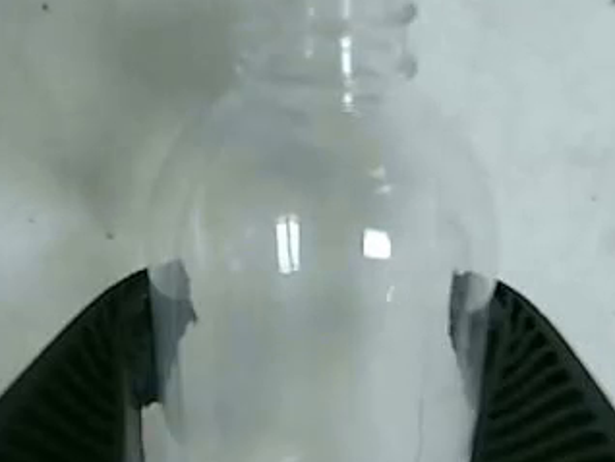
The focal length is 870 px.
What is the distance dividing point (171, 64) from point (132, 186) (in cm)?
2.1

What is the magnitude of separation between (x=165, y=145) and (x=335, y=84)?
1.12 inches

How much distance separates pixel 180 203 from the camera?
0.139m

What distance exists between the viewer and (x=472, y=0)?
131 millimetres

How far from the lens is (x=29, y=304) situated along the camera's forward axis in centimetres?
14.7

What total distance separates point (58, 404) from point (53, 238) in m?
0.043

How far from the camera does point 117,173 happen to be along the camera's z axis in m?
0.139

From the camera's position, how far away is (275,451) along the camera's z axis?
0.149m

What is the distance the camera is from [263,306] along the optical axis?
14.0cm

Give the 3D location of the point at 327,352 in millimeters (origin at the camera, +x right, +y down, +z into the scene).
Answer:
(3, 20, 144)

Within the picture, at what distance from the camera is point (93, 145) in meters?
0.137

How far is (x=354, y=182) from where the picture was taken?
5.42 inches

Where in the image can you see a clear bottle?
[318, 190]

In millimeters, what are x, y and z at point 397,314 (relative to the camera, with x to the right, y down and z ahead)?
(15, 14, 143)

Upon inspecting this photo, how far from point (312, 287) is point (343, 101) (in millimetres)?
30
